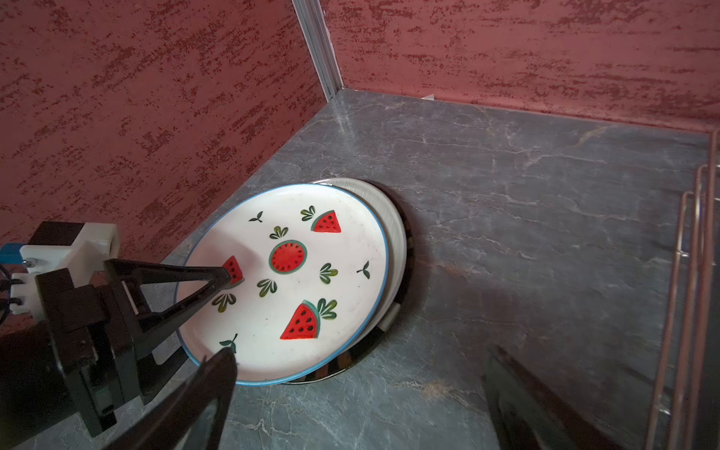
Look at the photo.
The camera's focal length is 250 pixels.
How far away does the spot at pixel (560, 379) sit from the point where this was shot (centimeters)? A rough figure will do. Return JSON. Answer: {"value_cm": 18}
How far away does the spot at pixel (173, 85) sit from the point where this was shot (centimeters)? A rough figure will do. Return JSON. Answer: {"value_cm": 37}
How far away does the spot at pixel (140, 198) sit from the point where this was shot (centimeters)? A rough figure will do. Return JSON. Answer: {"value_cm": 38}
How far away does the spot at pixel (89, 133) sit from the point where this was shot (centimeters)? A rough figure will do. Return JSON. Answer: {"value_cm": 32}
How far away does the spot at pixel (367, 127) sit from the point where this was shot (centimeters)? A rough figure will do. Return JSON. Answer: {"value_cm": 44}
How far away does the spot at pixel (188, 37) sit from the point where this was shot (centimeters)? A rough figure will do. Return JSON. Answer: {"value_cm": 36}
